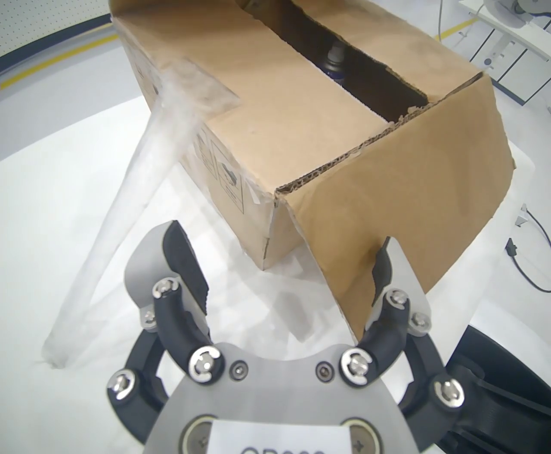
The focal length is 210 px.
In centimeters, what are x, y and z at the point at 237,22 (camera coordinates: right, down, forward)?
(-3.6, -17.2, 16.3)

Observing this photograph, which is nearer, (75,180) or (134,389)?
(134,389)

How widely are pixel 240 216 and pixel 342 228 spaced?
0.087 metres

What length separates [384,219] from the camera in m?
0.134

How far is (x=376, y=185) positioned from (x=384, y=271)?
5.4cm

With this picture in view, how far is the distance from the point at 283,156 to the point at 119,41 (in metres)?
2.229

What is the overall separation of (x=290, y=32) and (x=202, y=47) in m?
0.206

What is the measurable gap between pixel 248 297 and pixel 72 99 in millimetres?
1747

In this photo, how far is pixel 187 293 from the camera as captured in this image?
0.287 feet

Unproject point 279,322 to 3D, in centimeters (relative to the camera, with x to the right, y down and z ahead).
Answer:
(-0.1, 10.5, 22.5)

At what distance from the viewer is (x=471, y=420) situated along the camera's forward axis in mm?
381

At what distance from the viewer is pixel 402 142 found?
0.135 metres

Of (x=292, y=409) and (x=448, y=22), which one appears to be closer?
(x=292, y=409)

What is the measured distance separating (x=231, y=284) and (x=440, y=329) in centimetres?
26.8

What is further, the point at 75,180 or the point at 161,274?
the point at 75,180

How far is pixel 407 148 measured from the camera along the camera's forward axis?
138mm

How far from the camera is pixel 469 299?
27.3cm

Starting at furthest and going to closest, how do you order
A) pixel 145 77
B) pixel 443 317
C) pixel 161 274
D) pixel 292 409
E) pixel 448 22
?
1. pixel 448 22
2. pixel 443 317
3. pixel 145 77
4. pixel 161 274
5. pixel 292 409

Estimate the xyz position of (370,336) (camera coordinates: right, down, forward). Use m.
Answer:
(0.031, 0.038, 0.069)

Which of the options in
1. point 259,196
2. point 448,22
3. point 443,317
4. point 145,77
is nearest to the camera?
point 259,196

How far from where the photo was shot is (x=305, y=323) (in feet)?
0.746

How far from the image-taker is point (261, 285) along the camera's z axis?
23.9 centimetres

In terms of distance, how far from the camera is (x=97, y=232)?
0.790 ft
